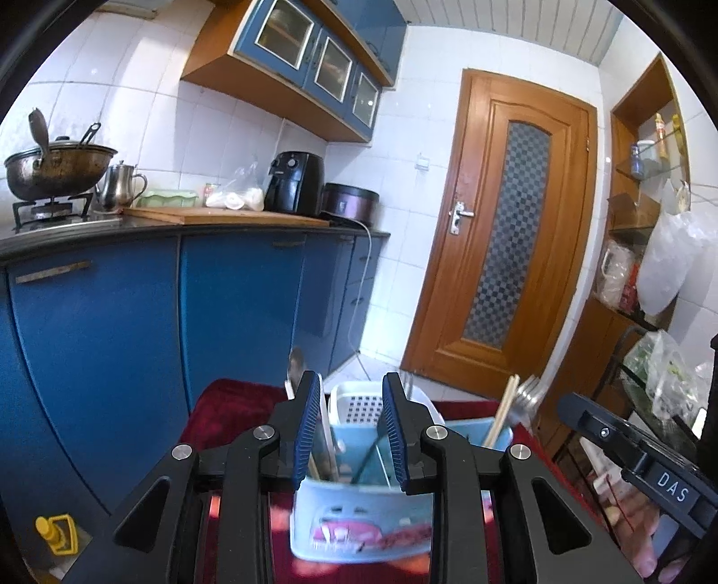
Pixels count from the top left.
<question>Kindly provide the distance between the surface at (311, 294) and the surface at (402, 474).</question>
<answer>Best guess: 100.2 cm.</answer>
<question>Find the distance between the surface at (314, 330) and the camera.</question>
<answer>It's roughly 116.3 cm from the lens.</answer>
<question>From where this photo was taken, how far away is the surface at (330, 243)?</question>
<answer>I'd estimate 106.0 cm.</answer>
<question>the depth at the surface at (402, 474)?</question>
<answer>Depth: 7.0 cm.</answer>
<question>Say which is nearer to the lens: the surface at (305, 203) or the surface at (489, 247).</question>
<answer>The surface at (305, 203) is closest.</answer>
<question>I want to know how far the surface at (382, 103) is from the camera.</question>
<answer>It's about 139.6 cm away.</answer>
